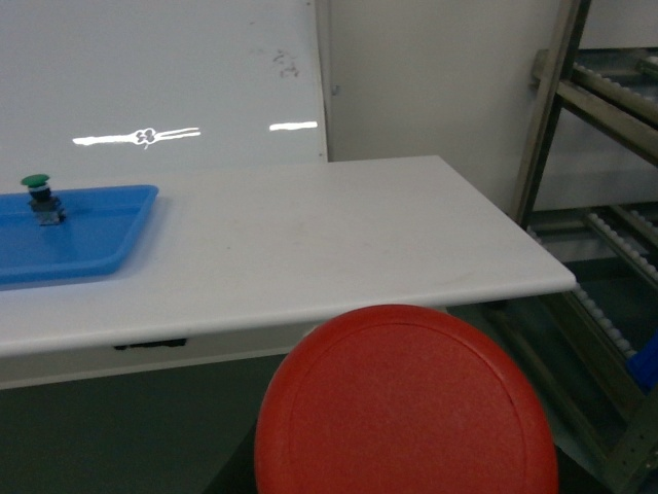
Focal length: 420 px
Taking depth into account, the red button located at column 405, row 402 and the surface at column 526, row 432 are 20 millimetres apart.
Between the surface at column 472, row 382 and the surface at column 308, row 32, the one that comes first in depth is the surface at column 472, row 382.
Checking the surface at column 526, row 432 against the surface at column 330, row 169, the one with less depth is the surface at column 526, row 432.
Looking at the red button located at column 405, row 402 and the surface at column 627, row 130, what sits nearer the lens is the red button located at column 405, row 402.
